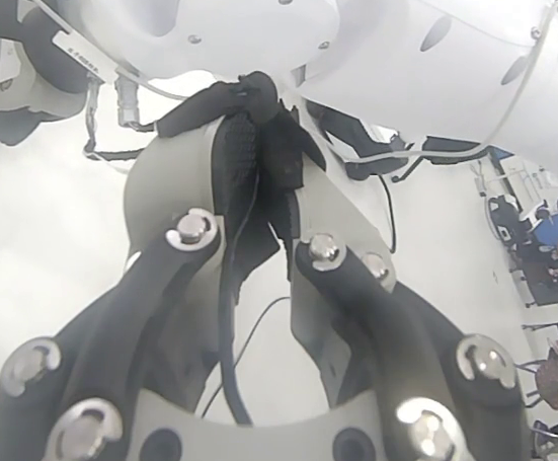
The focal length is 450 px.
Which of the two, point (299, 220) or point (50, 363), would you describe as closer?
point (50, 363)

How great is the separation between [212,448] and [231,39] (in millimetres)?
163

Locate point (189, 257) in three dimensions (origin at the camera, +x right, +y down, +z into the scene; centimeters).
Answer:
(-1.7, 0.4, 9.0)

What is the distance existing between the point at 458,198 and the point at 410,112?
4859 millimetres

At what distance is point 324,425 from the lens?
0.234 feet

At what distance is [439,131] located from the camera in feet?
0.849

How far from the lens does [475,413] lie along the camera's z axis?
7.4 centimetres

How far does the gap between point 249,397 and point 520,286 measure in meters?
4.956

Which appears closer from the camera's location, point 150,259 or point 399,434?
point 399,434

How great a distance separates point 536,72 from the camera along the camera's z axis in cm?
21.6

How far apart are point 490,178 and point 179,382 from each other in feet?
20.309

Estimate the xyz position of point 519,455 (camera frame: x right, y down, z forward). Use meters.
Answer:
(0.033, 0.029, 0.072)

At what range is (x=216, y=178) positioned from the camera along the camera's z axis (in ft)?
0.355

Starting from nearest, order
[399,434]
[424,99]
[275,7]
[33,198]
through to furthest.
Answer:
[399,434] → [275,7] → [424,99] → [33,198]

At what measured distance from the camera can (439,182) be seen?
170.47 inches

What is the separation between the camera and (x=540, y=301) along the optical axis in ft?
18.233

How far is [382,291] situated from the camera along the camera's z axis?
8.7cm

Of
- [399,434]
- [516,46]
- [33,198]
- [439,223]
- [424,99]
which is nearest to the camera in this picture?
[399,434]

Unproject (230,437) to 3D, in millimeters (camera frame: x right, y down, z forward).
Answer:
(-7, 27, 70)

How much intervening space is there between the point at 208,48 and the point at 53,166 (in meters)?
0.261

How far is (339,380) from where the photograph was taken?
0.092 m

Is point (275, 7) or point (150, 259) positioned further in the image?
point (275, 7)

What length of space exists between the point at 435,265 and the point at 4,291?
3.484 m
